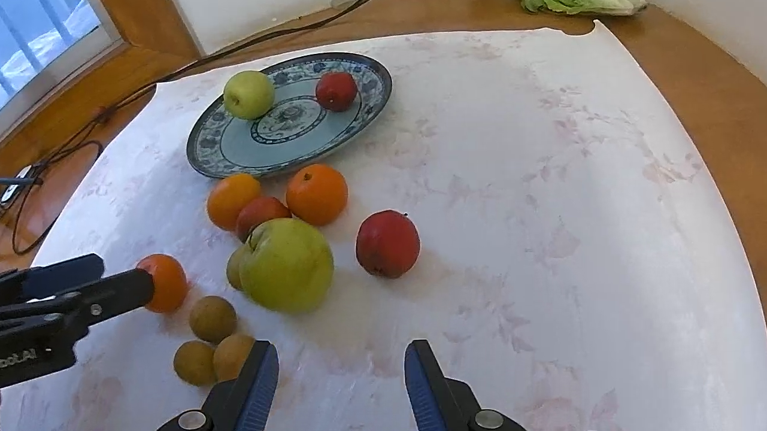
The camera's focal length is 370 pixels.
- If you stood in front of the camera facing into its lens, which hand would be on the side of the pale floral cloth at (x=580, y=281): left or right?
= left
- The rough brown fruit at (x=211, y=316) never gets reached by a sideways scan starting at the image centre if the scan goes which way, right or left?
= right
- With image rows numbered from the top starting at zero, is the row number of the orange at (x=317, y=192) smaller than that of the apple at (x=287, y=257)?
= yes
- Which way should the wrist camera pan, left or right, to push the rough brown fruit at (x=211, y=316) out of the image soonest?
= right
